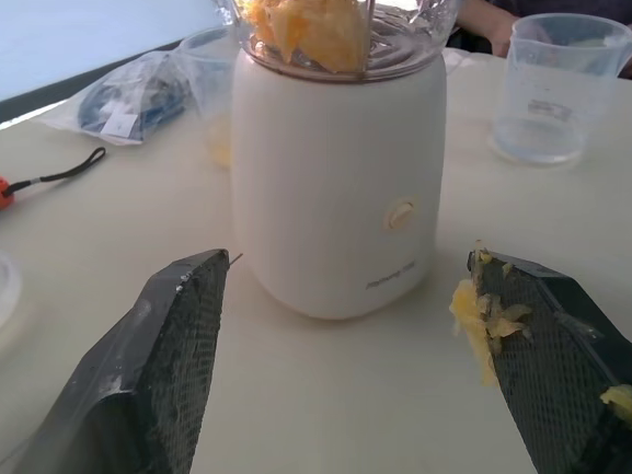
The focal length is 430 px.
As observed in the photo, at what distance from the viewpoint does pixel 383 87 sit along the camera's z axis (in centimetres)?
20.1

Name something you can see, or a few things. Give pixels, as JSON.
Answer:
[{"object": "clear measuring cup", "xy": [561, 85]}]

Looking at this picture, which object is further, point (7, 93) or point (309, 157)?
point (7, 93)

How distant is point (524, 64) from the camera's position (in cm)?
36.7

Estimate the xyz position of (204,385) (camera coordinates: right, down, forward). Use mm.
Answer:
(-21, 28, 81)

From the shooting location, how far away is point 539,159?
0.41m

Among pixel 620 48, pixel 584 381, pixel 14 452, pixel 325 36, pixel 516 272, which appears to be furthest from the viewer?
pixel 620 48

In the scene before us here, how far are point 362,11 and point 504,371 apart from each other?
0.15 m

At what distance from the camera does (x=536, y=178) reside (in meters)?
0.39

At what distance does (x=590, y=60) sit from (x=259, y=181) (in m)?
0.29

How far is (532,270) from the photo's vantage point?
3.26 inches

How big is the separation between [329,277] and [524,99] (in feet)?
0.88

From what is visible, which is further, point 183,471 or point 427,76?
point 427,76

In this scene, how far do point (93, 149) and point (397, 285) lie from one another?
363 mm

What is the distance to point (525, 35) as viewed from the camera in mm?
384

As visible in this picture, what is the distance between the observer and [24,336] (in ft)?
0.92

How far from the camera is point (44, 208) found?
38.3 cm

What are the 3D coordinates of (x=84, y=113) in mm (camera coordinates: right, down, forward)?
(-267, -143, 488)
